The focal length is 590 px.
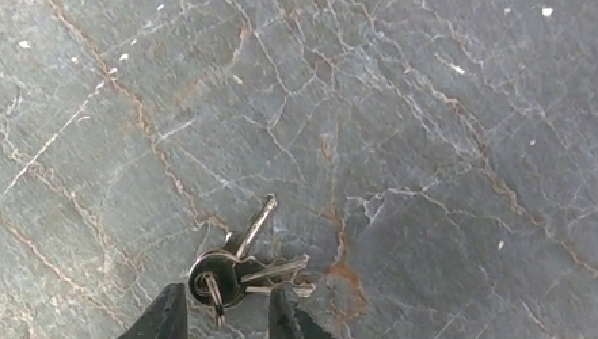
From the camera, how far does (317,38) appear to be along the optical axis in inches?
6.10

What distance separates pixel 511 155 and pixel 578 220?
0.028 m

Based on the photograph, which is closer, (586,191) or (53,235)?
(53,235)

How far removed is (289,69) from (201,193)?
0.129ft

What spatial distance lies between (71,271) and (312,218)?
67 millimetres

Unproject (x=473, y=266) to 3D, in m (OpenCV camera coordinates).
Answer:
(0.049, 0.028, 0.170)

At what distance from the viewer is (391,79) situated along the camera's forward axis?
0.524 ft

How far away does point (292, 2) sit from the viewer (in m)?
0.153

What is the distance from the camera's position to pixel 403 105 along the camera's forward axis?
16.1cm

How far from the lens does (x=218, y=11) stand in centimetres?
15.0

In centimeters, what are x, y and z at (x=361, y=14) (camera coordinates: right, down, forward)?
(1.5, -3.9, 15.6)

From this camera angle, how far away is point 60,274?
149 mm

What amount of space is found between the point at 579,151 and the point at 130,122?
0.122 metres

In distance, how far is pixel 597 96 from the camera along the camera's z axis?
170mm

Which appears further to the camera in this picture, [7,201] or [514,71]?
[514,71]

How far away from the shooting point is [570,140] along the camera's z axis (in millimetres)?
170

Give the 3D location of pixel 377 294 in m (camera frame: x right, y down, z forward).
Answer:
(0.022, 0.035, 0.166)

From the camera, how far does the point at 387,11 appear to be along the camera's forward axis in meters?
0.157

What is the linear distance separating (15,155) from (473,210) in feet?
0.406

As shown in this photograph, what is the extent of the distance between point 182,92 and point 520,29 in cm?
9.0
